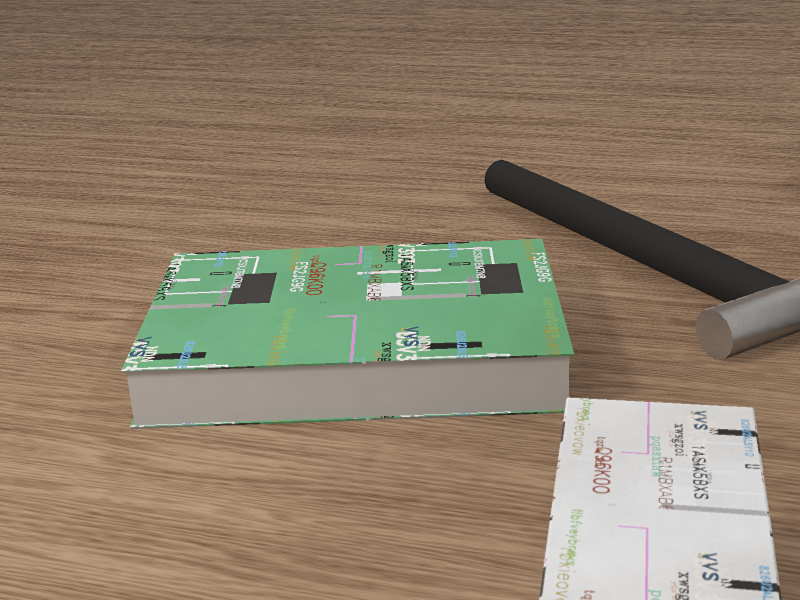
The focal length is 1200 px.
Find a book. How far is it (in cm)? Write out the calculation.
Pixel: (351, 336)
Endpoints: (135, 341), (565, 325)
Apparent size = √((565 - 135)² + (341 - 325)²) = 430 px
Real size ≈ 21.2 cm
Distance = focal length × real size / apparent size = 1200 × 21.2 / 430 = 59.2 cm
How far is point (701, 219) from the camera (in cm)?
79.4
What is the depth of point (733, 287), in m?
0.654
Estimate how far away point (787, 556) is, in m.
0.466
